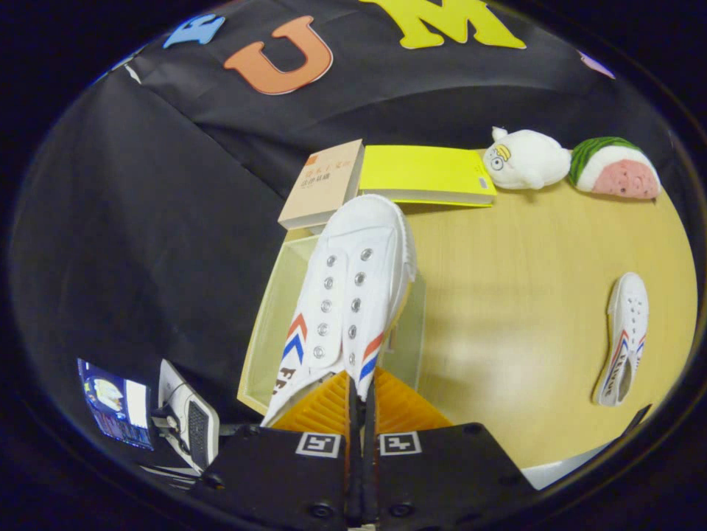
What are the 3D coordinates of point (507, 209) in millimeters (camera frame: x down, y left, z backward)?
(-131, -305, -390)

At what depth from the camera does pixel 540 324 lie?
0.26 m

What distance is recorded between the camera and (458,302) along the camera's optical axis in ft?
1.14

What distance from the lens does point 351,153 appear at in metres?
0.49

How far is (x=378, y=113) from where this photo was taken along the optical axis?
0.51 meters

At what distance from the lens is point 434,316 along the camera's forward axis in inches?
13.87

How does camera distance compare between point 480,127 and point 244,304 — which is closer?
point 480,127

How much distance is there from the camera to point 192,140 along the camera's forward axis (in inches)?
22.73

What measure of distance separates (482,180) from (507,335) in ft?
1.10

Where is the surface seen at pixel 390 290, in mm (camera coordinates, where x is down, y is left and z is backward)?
(15, -20, -128)

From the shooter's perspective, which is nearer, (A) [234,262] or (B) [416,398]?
(B) [416,398]

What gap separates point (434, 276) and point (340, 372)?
12.16 inches

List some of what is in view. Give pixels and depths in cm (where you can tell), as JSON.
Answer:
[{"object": "white plush toy", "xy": [526, 159], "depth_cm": 30.3}, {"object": "tan book", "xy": [324, 184], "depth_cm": 46.3}, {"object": "yellow book", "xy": [426, 175], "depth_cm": 40.9}, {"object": "clear storage box", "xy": [271, 310]}, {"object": "watermelon plush", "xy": [616, 169]}, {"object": "screen", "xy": [114, 403]}]

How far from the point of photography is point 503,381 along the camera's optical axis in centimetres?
24.6

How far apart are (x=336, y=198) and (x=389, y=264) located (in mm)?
325

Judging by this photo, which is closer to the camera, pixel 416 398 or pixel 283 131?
pixel 416 398

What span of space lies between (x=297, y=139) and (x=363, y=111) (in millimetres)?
242

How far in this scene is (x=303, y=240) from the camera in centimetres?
34.4
